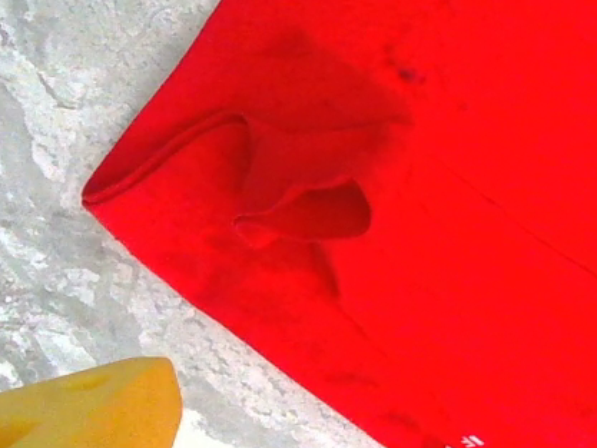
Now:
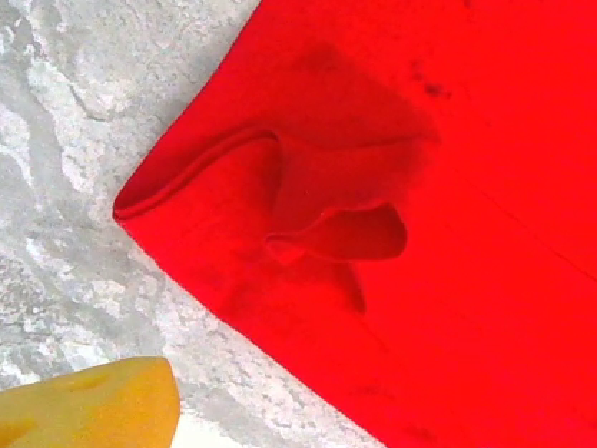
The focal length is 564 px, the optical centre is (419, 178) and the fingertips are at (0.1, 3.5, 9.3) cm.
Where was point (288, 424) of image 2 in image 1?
[268, 412]
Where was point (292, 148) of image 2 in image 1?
[261, 131]
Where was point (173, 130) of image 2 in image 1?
[142, 117]
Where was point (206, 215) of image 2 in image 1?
[177, 200]
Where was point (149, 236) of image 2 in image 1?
[119, 222]
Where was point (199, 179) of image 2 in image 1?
[169, 165]
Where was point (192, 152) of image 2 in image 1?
[161, 137]
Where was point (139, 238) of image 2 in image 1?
[109, 224]
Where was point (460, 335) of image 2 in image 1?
[440, 321]
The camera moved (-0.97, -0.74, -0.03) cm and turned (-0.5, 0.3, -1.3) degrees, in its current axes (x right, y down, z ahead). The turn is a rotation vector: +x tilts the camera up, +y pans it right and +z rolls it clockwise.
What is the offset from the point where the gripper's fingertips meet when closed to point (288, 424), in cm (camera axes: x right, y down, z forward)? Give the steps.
In image 1: (268, 412)
Lens distortion: small
Without the rotation = (268, 412) rotated by (0.5, -0.3, 1.3) degrees = (260, 403)
Parallax in x = 260 - 288 = -28 px
Pixels from centre = 260 - 419 = -159 px
Depth = (focal length * move right - pixels from centre * move ahead) / parallax = (564 * (-0.97) - (-159) * (-0.03)) / (-28) = (-547.08 - 4.77) / (-28) = -551.85 / (-28) = 19.7 cm
Right of the camera = (x - centre x) * depth / focal length = (288 - 419) * 19.7 / 564 = -4.6 cm
Down from the camera = (y - centre y) * depth / focal length = (424 - 178) * 19.7 / 564 = 8.6 cm
Offset = (right, down, depth) - fingertips = (-4.6, 8.6, 19.7) - (0.1, 3.5, 9.3) = (-4.7, 5.1, 10.4) cm
If I closed now, would that point be between the fingertips? no
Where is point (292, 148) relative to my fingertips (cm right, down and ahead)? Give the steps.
In image 1: (261, 131)
Lens distortion: small
Without the rotation = (261, 131) rotated by (0.5, -0.3, 1.3) degrees = (259, 122)
Parallax in x = 259 - 292 = -33 px
Pixels from centre = 259 - 419 = -160 px
Depth = (focal length * move right - pixels from centre * move ahead) / parallax = (564 * (-0.97) - (-160) * (-0.03)) / (-33) = (-547.08 - 4.8) / (-33) = -551.88 / (-33) = 16.7 cm
Right of the camera = (x - centre x) * depth / focal length = (292 - 419) * 16.7 / 564 = -3.8 cm
Down from the camera = (y - centre y) * depth / focal length = (148 - 178) * 16.7 / 564 = -0.9 cm
Offset = (right, down, depth) - fingertips = (-3.8, -0.9, 16.7) - (0.1, 3.5, 9.3) = (-3.9, -4.4, 7.4) cm
If I closed now, would that point be between the fingertips? no
